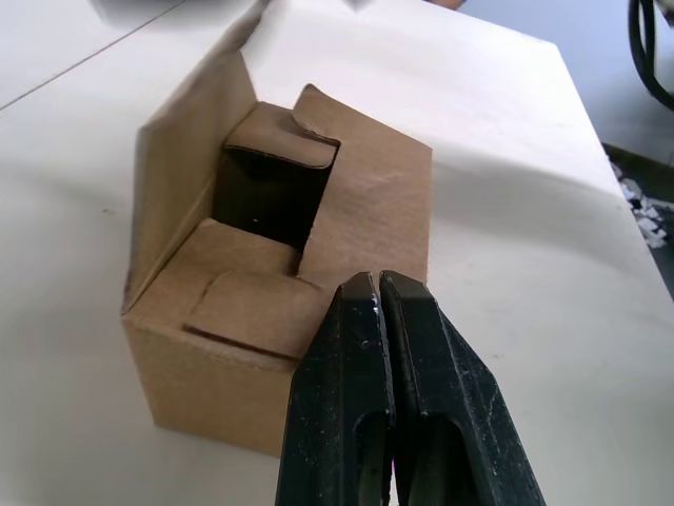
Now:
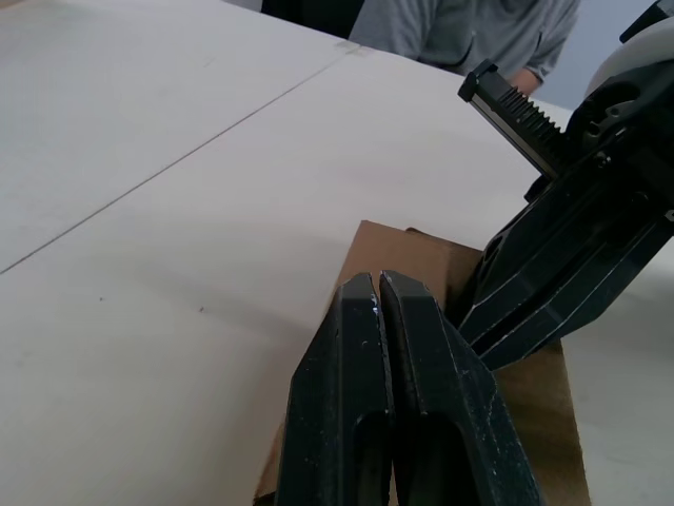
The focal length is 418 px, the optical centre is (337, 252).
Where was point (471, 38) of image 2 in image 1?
out of view
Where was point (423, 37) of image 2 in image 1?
out of view
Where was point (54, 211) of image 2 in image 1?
out of view
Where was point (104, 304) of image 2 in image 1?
out of view
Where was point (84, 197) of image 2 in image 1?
out of view
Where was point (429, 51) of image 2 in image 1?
out of view
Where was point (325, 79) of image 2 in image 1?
out of view
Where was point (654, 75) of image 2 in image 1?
out of view
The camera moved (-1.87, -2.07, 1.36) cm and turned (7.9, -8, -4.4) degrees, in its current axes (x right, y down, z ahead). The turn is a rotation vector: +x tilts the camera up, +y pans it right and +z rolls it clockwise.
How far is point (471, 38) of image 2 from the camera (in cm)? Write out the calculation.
Same point in image 1: out of view, so can't triangulate
Estimated depth ≈ 91.3 cm
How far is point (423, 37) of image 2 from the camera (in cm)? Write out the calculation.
Same point in image 1: out of view, so can't triangulate
Estimated depth ≈ 90.1 cm
